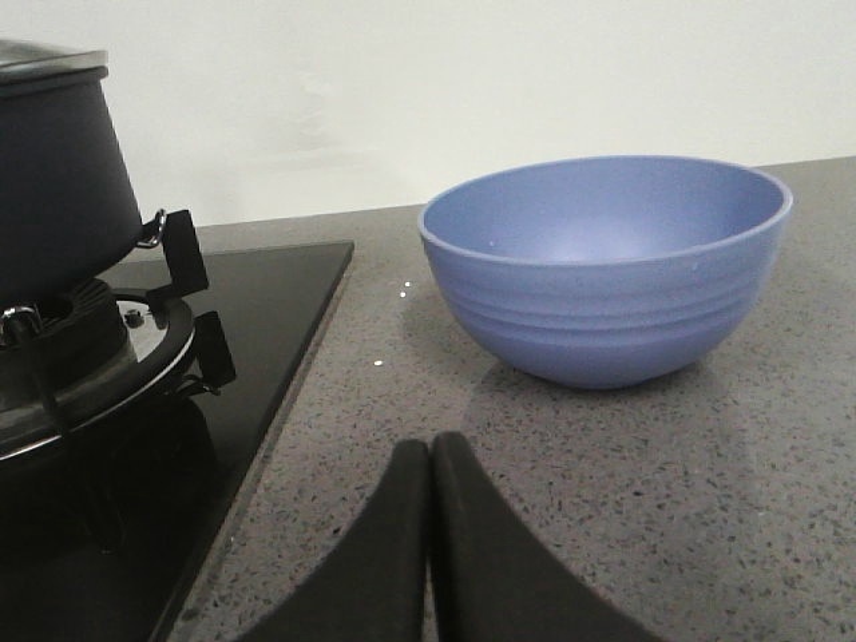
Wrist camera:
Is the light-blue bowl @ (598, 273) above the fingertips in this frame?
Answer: yes
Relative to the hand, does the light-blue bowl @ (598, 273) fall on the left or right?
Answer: right
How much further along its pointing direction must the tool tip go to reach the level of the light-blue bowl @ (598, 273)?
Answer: 0.104 metres
